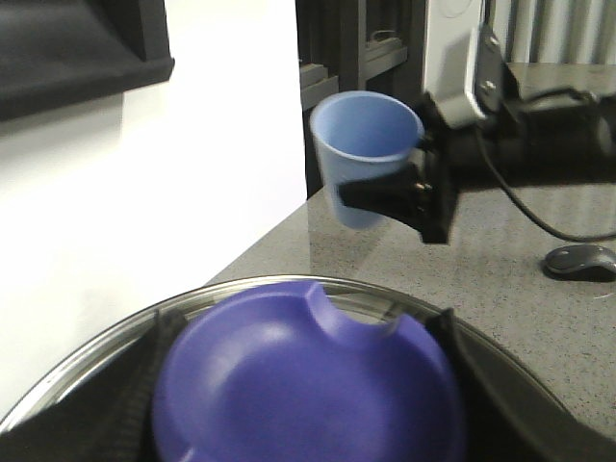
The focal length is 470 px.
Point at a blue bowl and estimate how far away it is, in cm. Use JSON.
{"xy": [272, 377], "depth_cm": 8.9}
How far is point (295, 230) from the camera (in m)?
0.828
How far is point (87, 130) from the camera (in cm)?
47.3
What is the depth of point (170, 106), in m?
0.570
